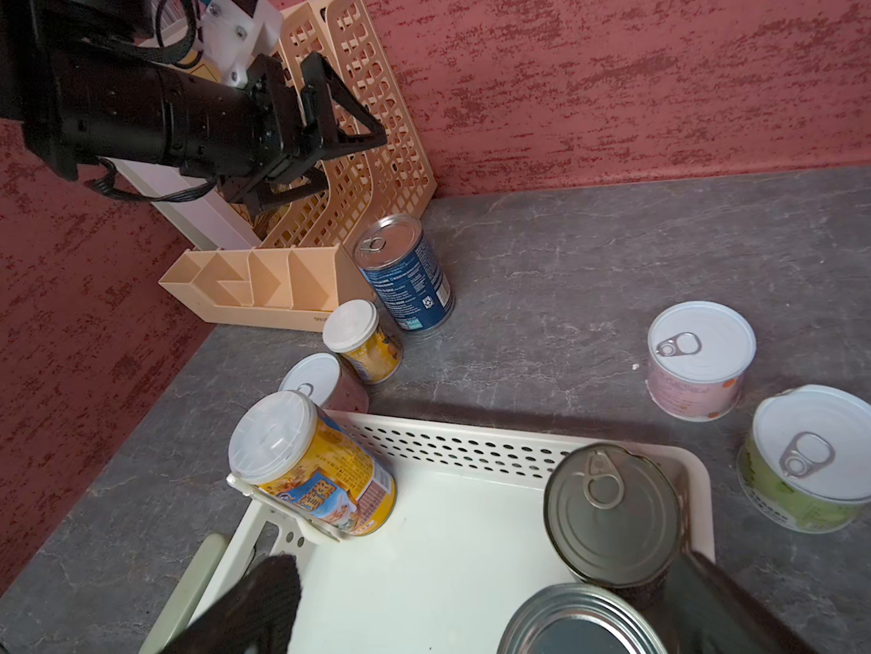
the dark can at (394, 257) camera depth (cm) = 43
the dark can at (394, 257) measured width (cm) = 8
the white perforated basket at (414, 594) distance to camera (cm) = 33
